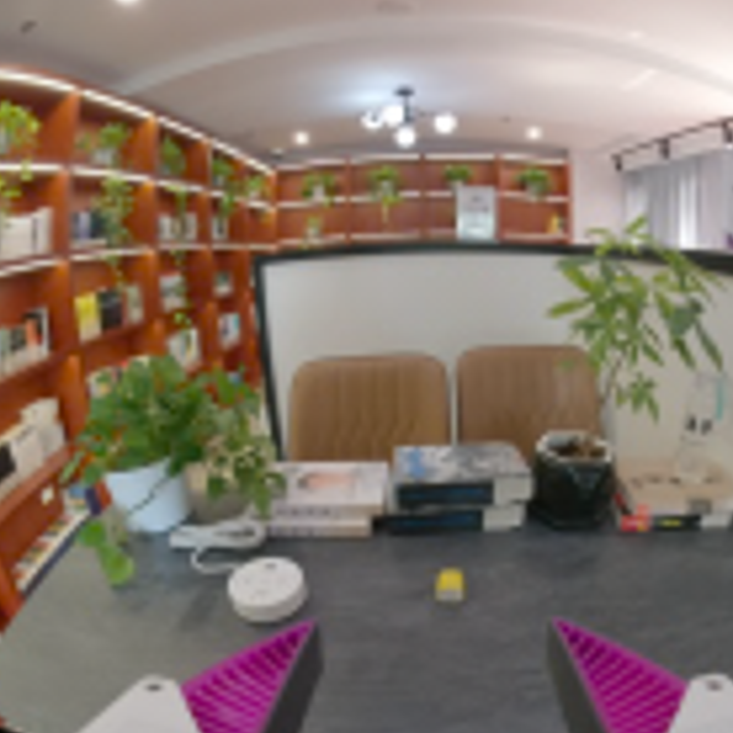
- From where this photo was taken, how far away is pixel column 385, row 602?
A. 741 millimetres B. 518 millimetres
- B
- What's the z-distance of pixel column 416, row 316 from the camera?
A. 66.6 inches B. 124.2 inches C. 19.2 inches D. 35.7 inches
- A
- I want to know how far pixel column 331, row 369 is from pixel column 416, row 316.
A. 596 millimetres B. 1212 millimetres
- A
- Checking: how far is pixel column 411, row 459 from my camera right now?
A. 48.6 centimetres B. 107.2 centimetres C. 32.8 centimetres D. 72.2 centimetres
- D
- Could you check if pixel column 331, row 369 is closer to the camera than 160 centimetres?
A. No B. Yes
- B
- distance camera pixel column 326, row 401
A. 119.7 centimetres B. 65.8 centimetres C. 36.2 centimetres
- A
